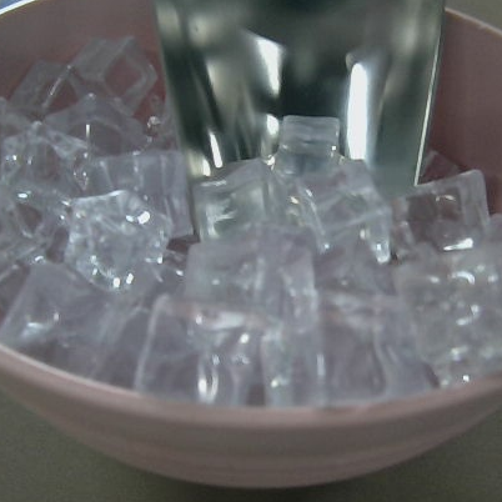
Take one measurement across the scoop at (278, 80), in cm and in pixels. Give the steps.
True size ≈ 9.3 cm
Opposite edges: (166, 80), (435, 80)
Apparent size = 435 - 166 = 269 px
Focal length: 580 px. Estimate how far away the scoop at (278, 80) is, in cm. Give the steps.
Depth = focal length * true size / apparent size = 580 * 9.3 / 269 = 20.1 cm
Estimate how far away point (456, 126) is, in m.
0.221
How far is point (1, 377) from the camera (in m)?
0.115
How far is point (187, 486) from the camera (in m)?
0.196
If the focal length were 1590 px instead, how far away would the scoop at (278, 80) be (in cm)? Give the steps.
Depth = focal length * true size / apparent size = 1590 * 9.3 / 269 = 55.0 cm
